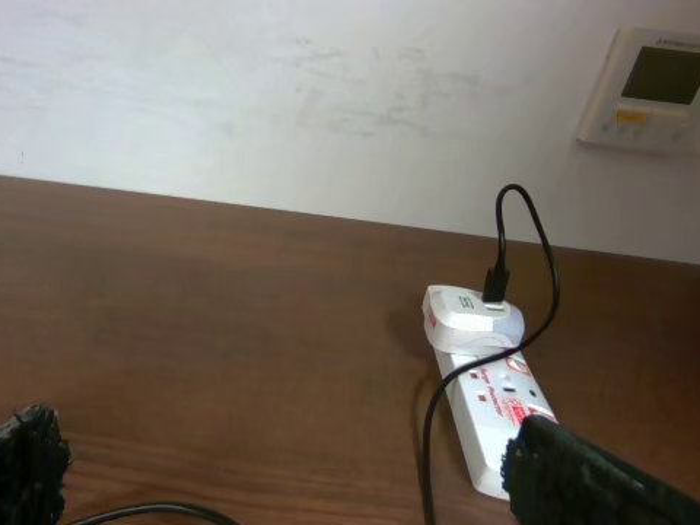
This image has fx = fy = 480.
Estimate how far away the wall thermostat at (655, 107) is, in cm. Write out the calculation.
Physical size ~ 12.9 cm
Opposite edges: (650, 150), (666, 31)
Size in the image = sqrt((666 - 650)**2 + (150 - 31)**2) = 120 px
Distance from the camera = focal length * physical size / size in the image = 480 * 12.9 / 120 = 51.6 cm
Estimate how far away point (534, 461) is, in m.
0.087
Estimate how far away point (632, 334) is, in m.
0.467
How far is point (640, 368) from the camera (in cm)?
41.8
